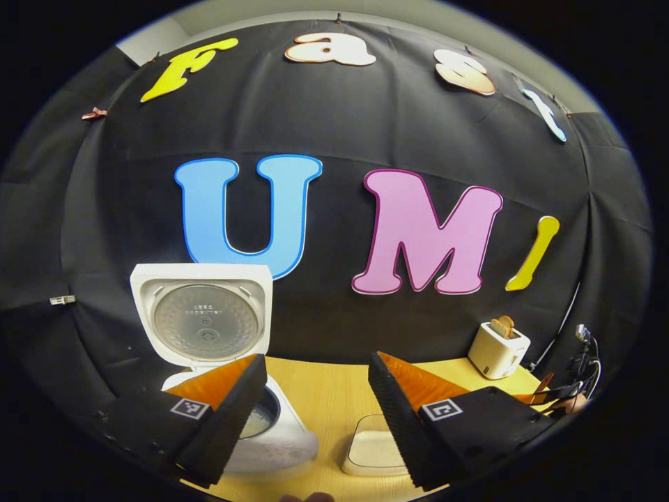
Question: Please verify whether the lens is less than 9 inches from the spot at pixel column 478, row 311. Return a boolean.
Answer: False

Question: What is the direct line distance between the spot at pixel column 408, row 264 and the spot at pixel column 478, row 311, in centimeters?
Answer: Approximately 33.3 centimeters

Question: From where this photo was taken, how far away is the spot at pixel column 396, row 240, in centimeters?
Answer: Approximately 46.9 centimeters

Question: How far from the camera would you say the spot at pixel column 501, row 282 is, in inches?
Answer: Approximately 20.3 inches

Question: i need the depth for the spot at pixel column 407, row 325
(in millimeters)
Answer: Approximately 559 millimeters

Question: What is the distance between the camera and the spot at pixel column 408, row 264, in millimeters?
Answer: Approximately 489 millimeters

